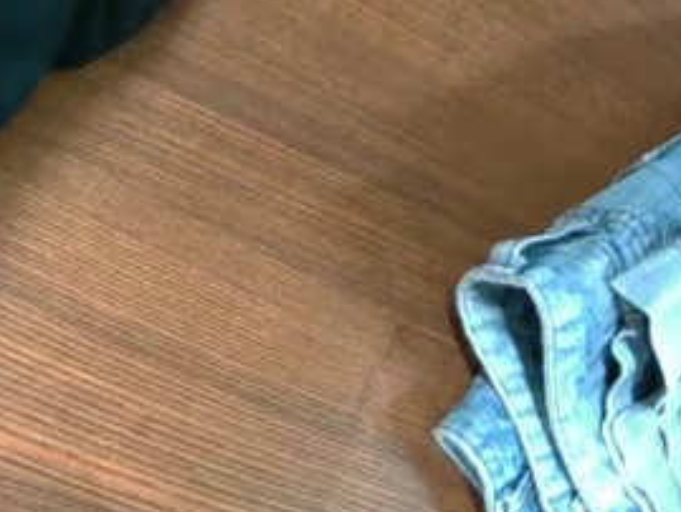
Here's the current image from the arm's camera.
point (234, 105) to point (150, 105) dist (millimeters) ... 31
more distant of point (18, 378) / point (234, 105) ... point (234, 105)
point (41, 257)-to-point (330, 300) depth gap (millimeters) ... 48
